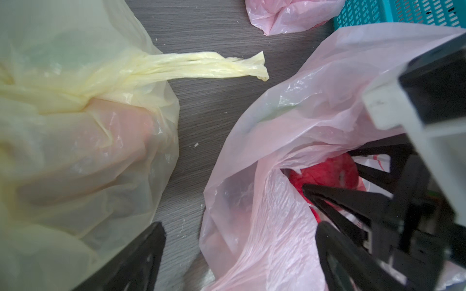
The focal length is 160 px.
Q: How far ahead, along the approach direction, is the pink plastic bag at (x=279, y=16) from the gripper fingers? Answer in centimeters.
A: Roughly 25.9 centimeters ahead of the tips.
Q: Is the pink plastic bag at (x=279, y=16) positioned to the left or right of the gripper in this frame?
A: The answer is right.
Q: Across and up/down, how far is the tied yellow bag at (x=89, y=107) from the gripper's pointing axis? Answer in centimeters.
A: To center the tied yellow bag at (x=89, y=107) on the tool axis, the gripper moves 10.2 centimeters to the left and 5.6 centimeters up.
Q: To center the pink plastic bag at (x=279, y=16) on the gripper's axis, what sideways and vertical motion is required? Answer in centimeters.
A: It's 7.1 centimeters to the right and 13.8 centimeters up in the gripper's frame.
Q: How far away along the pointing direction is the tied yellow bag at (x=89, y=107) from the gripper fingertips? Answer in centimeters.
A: Roughly 4.9 centimeters ahead of the tips.
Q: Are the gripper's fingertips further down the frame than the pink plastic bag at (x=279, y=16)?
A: Yes.
